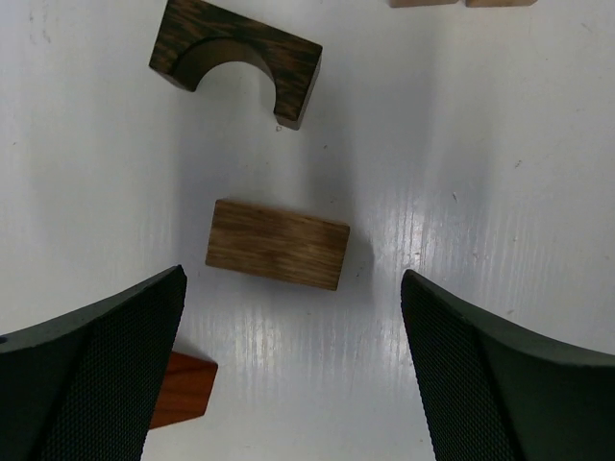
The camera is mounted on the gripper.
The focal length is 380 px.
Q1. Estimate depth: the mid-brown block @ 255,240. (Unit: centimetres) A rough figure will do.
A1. 16 cm.

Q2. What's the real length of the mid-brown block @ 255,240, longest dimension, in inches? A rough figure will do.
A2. 2 in.

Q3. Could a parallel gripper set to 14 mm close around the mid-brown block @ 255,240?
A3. No.

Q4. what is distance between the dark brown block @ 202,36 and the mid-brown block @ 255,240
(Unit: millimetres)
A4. 82 mm.

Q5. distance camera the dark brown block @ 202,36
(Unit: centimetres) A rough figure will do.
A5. 14 cm.

